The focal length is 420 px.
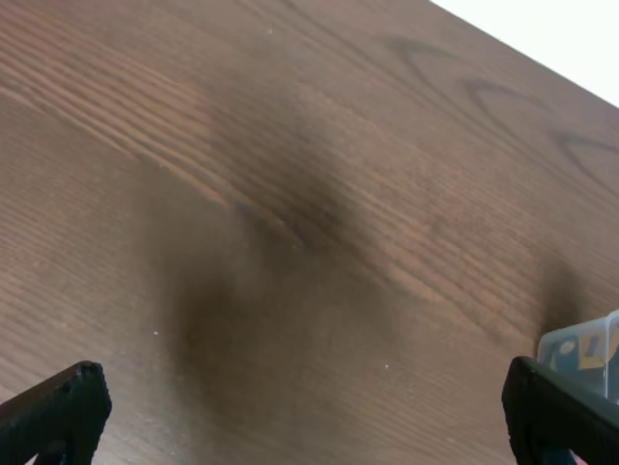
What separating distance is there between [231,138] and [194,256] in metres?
0.103

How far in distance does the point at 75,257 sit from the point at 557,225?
1.338 ft

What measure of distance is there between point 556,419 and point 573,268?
1.187 ft

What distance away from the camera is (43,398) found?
0.237ft

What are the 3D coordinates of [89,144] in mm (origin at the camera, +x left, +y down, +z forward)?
(158, -63, 294)

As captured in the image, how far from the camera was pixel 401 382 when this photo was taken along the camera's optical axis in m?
0.295

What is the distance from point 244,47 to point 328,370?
282 millimetres

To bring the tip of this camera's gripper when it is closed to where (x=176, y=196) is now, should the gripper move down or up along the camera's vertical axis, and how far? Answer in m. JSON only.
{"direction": "up", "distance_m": 0.059}

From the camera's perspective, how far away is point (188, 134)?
0.321 meters

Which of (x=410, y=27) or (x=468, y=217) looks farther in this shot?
(x=410, y=27)

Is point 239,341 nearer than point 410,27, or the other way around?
point 239,341

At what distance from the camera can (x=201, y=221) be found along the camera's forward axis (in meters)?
0.297

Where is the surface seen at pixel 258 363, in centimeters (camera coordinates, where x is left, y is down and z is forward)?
(3.3, 8.5, 27.1)

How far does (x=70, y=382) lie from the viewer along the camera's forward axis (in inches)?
3.17

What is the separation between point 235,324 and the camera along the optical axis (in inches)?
10.89

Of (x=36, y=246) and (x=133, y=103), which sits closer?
(x=36, y=246)

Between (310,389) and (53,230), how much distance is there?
197mm

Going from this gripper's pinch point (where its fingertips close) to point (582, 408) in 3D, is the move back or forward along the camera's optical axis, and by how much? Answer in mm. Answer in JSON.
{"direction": "back", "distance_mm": 24}

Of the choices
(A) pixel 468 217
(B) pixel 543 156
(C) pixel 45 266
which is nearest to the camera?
(C) pixel 45 266

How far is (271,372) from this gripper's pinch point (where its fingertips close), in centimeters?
18.7

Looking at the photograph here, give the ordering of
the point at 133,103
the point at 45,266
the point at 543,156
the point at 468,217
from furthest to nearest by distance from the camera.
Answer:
the point at 543,156 → the point at 468,217 → the point at 133,103 → the point at 45,266

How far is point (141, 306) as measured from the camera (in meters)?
0.263

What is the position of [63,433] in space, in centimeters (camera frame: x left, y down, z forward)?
(4.7, 3.9, 7.8)

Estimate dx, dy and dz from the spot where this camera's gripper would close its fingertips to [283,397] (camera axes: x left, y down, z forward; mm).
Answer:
(13, 72, 173)

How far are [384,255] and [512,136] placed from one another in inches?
8.27

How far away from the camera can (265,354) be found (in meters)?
0.275

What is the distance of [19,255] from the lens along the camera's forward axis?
0.254 metres
